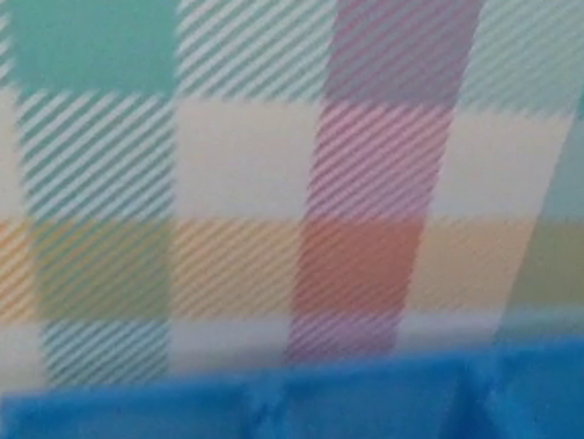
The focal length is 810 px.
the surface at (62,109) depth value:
0.478 m
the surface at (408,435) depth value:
0.560 m
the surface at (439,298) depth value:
0.616 m
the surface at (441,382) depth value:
0.536 m
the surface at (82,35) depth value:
0.454 m
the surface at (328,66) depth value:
0.488 m
